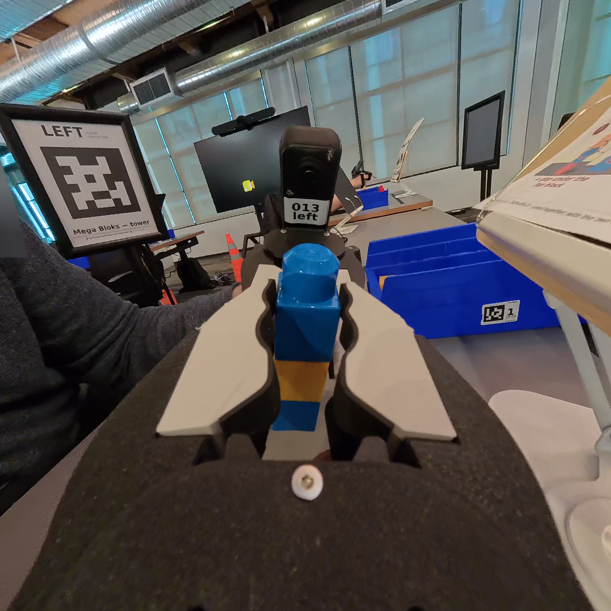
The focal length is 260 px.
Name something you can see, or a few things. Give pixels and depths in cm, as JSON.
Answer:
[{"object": "yellow block", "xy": [302, 380], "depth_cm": 14.4}, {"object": "top blue block", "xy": [307, 324], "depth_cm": 12.1}]

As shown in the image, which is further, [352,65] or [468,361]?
[352,65]

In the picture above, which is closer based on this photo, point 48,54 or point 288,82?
point 48,54

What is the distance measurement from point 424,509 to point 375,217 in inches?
73.40

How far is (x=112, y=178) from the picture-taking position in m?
0.653

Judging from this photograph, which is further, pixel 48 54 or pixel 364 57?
pixel 364 57

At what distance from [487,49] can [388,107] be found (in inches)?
54.08

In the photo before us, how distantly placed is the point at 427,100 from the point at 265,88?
254.9 cm

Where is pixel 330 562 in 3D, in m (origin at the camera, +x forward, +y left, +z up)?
(0.040, -0.004, -0.040)

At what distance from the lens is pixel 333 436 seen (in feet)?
0.799

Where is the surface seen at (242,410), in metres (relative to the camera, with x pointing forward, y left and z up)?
(0.066, 0.016, -0.027)

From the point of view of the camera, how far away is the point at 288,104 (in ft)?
13.581

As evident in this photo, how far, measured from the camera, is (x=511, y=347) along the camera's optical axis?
0.994ft

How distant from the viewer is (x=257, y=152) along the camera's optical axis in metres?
3.471

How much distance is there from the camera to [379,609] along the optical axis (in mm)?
36

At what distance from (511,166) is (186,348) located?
551.8cm

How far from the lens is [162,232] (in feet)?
2.487

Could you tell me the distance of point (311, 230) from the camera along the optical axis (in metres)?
0.244
